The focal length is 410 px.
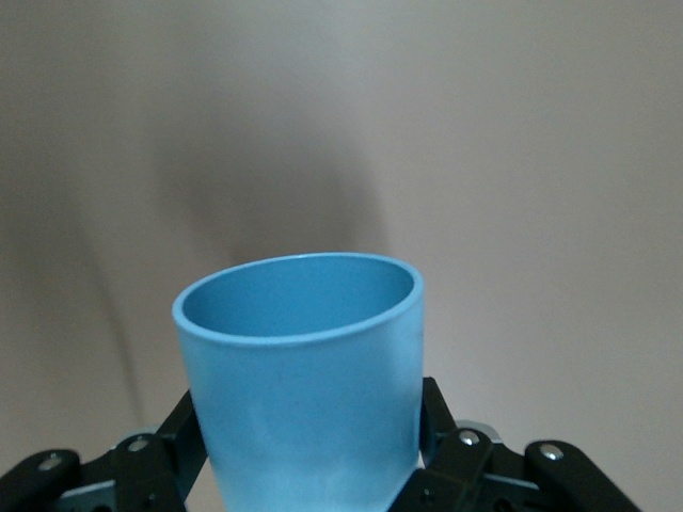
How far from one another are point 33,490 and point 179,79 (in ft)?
0.823

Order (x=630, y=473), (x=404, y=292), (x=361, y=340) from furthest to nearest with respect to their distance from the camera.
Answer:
(x=630, y=473) > (x=404, y=292) > (x=361, y=340)

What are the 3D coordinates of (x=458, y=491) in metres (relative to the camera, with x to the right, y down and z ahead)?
(0.025, 0.050, 0.088)

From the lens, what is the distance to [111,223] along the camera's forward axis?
0.883 ft

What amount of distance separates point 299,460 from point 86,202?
24.1cm

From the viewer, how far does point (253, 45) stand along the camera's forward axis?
0.893 feet

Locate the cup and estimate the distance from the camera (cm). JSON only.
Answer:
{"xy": [304, 373], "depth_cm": 10.6}

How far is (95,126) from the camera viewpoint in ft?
0.893

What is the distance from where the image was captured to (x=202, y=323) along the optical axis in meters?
0.145

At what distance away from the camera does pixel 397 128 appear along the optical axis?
0.272m

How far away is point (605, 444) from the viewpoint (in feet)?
0.855

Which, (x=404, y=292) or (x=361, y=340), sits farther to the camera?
(x=404, y=292)

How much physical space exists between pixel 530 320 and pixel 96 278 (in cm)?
28.3

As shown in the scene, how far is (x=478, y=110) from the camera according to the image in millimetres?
272

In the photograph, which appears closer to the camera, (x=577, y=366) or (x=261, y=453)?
(x=261, y=453)

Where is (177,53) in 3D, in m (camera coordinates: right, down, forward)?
(-0.111, -0.137, 0.274)

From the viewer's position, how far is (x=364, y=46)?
0.274 m

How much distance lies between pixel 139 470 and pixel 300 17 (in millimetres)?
270
